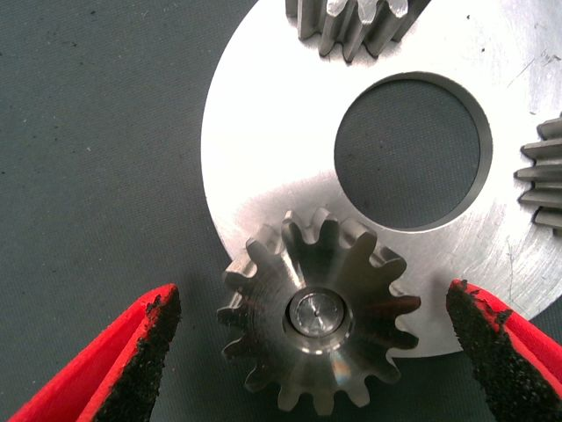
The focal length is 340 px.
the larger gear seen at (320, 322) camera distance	3.3 inches
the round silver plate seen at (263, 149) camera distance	4.3 inches
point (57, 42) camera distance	4.5 inches
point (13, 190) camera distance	4.7 inches
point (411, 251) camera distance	4.4 inches
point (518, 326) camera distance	2.9 inches
